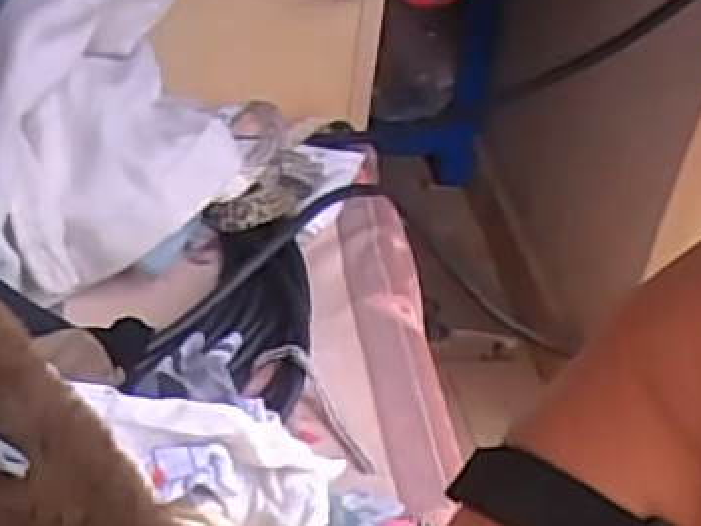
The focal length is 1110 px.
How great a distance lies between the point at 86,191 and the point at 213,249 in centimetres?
18.2

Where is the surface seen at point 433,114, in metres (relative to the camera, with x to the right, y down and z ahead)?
(0.161, -0.297, 2.286)

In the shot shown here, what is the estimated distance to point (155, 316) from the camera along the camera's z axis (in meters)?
1.130

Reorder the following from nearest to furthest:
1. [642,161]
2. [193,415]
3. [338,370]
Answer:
[193,415], [338,370], [642,161]

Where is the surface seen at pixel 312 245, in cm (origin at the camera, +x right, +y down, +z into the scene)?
(-4.2, -1.9, 118.8)

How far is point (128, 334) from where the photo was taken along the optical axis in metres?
0.924

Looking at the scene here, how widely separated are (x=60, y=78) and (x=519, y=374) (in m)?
1.033

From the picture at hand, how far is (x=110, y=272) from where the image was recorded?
3.522 feet

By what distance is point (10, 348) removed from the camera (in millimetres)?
561

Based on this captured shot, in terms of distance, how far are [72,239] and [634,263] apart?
1006mm

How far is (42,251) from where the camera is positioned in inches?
39.77

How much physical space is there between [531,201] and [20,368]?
4.028 ft

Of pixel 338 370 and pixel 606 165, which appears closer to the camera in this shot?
pixel 338 370

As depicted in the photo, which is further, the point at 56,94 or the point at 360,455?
the point at 56,94

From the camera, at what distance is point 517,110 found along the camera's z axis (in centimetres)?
154.3

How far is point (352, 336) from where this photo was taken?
1.115 metres

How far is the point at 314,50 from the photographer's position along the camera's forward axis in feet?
4.727

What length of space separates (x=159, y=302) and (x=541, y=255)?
816 millimetres

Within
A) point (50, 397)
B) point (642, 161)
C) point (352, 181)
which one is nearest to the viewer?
point (50, 397)

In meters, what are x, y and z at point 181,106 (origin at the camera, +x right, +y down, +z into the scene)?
(-0.184, -0.170, 1.198)

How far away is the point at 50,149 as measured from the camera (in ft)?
3.391

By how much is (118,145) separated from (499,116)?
24.56 inches
